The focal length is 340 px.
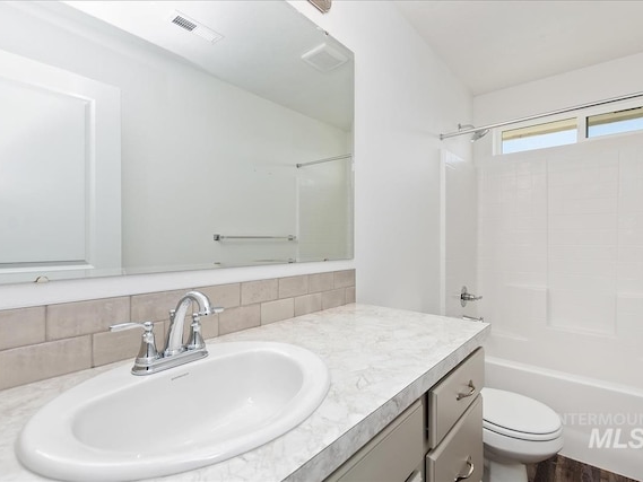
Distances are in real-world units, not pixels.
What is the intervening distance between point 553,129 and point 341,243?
2304mm

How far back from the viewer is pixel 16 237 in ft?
2.14

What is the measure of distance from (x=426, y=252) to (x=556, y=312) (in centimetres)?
125

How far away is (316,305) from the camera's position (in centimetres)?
124

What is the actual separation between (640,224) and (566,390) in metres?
1.23

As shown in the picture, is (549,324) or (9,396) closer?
(9,396)

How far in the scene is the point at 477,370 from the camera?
989 millimetres

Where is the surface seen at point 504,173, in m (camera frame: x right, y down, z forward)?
(1.47, -0.54, 2.67)

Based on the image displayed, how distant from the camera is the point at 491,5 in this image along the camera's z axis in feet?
5.65

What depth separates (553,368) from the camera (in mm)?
2349

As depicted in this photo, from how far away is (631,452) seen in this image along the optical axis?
1.66 meters

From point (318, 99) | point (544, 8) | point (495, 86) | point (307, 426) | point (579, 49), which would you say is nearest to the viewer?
point (307, 426)

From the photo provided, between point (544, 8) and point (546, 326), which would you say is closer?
point (544, 8)

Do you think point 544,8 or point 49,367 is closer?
point 49,367

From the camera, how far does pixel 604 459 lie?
1719mm

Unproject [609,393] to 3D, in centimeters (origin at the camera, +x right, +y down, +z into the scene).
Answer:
(150, 79, 172)

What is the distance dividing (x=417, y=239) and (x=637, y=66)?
1.95 m

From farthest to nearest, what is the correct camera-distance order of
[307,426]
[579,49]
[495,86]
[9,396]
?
1. [495,86]
2. [579,49]
3. [9,396]
4. [307,426]

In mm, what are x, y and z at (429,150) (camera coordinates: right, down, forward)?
(675, -562, 2081)

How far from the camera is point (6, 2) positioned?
650 mm

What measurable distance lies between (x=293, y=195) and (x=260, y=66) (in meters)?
0.44

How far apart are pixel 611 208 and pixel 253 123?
8.19 ft

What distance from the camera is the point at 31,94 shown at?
2.18 feet
